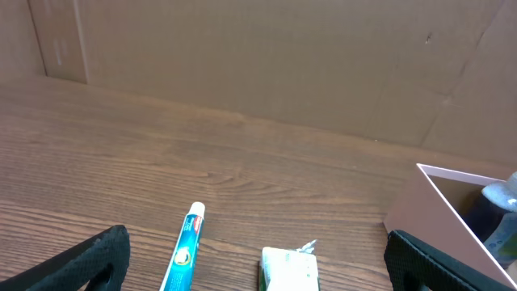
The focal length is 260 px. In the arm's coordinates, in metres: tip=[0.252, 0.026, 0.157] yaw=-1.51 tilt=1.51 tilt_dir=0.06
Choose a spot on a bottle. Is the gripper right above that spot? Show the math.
Bottle: pixel (490, 217)
Going straight down, the gripper lands: below the picture
Offset right in the picture ≈ 0.290 m
Offset up in the picture ≈ 0.158 m
Picture right, in the arm's axes = (cos(yaw), sin(yaw)) = (cos(-1.51), sin(-1.51)) = (0.061, -0.998)
Picture up, in the arm's axes = (-sin(yaw), cos(yaw)) = (0.998, 0.061)
Move = offset right * picture right + offset up * picture up = 0.290 * (0.061, -0.998) + 0.158 * (0.998, 0.061) = (0.175, -0.280) m
New position = tip + move = (0.252, 0.026) + (0.175, -0.280) = (0.427, -0.254) m
Length of the move = sqrt(0.175^2 + (-0.280)^2) = 0.330 m
Lined up (within 0.02 m)? 0.330 >= 0.02, so no
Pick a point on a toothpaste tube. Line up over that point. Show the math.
Toothpaste tube: pixel (180, 275)
Going straight down, the gripper lands: below the picture
Offset right in the picture ≈ -0.043 m
Offset up in the picture ≈ 0.084 m
Picture right, in the arm's axes = (cos(yaw), sin(yaw)) = (cos(-1.51), sin(-1.51)) = (0.061, -0.998)
Picture up, in the arm's axes = (-sin(yaw), cos(yaw)) = (0.998, 0.061)
Move = offset right * picture right + offset up * picture up = -0.043 * (0.061, -0.998) + 0.084 * (0.998, 0.061) = (0.081, 0.048) m
New position = tip + move = (0.252, 0.026) + (0.081, 0.048) = (0.333, 0.074) m
Length of the move = sqrt(0.081^2 + 0.048^2) = 0.094 m
Lined up before the move (within 0.02 m)? 0.094 >= 0.02, so no
